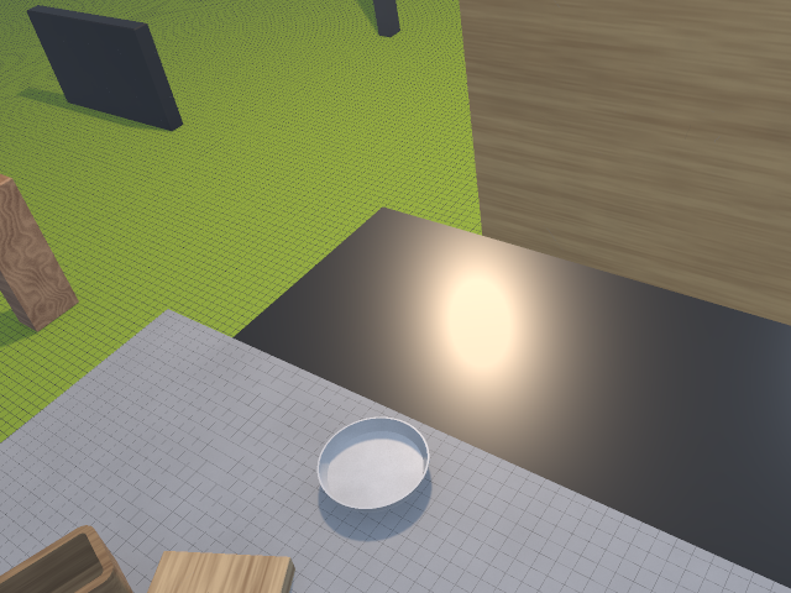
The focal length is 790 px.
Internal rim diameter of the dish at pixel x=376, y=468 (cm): 6.3
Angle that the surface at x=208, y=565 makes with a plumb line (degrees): 90
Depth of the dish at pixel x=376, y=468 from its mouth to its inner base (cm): 0.8
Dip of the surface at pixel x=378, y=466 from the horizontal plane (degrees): 0
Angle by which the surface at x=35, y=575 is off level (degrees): 90
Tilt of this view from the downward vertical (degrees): 51
